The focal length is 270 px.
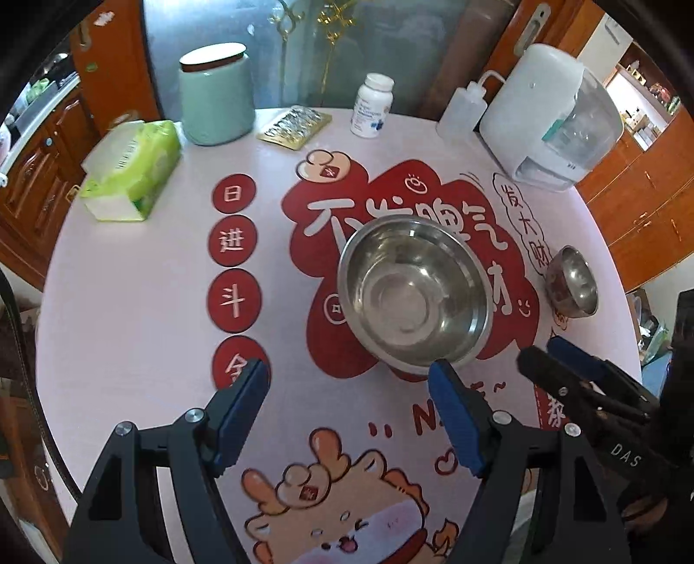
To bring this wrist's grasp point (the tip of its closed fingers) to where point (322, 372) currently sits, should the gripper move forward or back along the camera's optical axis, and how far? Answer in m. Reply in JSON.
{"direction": "forward", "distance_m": 0.101}

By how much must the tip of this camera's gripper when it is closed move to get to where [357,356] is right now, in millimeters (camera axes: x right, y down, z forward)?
(12, 23, 112)

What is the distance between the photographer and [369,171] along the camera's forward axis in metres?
0.334

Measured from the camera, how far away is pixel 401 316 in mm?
265

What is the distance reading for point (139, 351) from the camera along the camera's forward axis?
7.89 inches

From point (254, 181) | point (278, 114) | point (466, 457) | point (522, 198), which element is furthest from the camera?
point (522, 198)

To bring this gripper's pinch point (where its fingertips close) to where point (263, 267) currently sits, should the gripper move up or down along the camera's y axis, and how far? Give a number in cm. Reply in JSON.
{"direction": "up", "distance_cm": 6.2}

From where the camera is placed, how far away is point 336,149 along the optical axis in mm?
339

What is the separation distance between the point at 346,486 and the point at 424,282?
0.222 meters

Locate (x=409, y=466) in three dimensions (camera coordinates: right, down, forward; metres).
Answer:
(0.061, 0.164, 0.211)

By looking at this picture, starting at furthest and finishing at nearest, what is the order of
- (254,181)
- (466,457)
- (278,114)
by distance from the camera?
(278,114), (254,181), (466,457)

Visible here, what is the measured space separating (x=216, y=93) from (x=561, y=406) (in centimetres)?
62.3

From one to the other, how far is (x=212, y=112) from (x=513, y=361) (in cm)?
49.6

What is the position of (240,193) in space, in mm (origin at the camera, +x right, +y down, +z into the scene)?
(-125, -120, 284)

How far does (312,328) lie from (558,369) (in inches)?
7.94

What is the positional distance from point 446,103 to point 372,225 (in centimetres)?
44.7

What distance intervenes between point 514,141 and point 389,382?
45.5 cm

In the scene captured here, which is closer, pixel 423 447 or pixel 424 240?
pixel 423 447

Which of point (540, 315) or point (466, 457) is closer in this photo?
point (466, 457)

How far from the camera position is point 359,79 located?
14.29 inches

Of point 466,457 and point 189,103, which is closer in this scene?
point 466,457

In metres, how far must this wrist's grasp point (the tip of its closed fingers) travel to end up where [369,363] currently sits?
0.118

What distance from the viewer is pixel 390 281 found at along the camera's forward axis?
0.277 meters

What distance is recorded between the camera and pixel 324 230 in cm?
28.5

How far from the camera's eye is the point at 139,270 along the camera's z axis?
22.7cm

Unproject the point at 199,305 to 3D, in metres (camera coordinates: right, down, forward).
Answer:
(-0.140, 0.011, 0.230)

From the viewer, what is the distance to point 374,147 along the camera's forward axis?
14.07 inches
